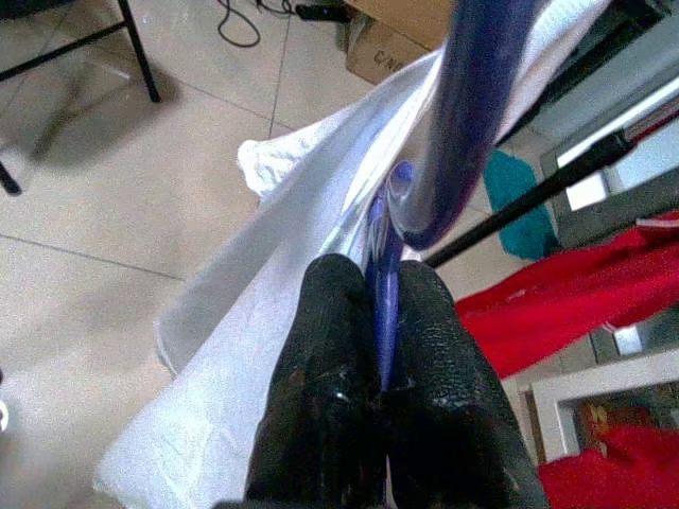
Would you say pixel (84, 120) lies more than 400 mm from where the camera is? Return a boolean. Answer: True
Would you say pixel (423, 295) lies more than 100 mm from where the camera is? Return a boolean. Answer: False
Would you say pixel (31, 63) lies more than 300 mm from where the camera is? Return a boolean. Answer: True
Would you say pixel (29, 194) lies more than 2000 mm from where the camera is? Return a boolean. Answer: False
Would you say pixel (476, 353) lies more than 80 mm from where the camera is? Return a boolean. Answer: False
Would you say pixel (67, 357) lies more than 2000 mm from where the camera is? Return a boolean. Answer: False
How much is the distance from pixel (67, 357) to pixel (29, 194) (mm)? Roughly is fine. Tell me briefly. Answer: That's roughly 334 mm.
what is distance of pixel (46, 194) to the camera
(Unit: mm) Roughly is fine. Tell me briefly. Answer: The depth is 861 mm.
